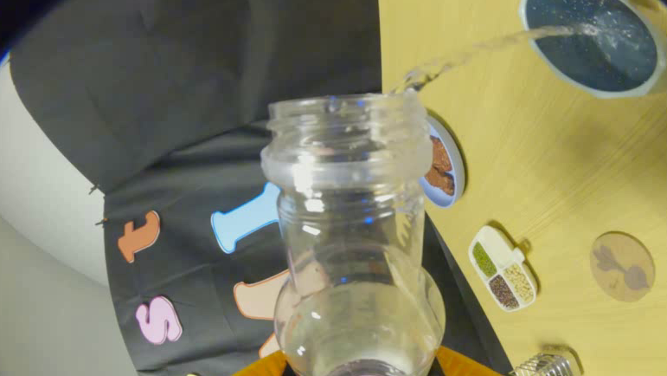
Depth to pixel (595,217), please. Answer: Approximately 186 mm.
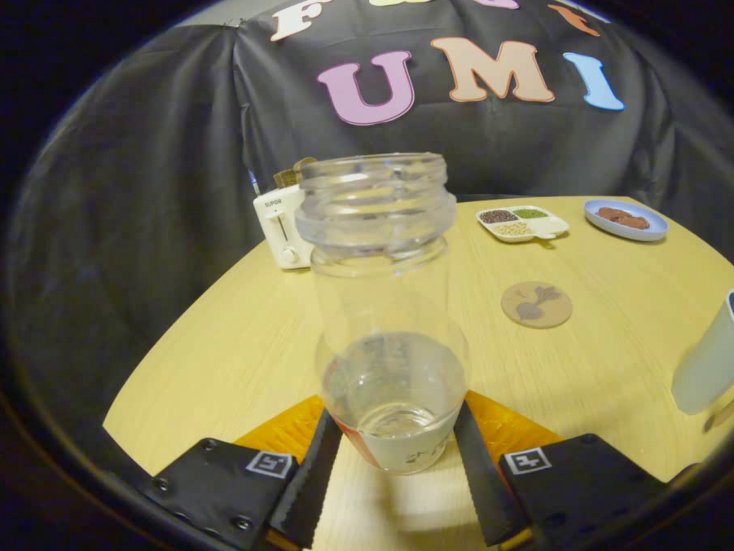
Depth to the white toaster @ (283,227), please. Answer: Approximately 423 mm.
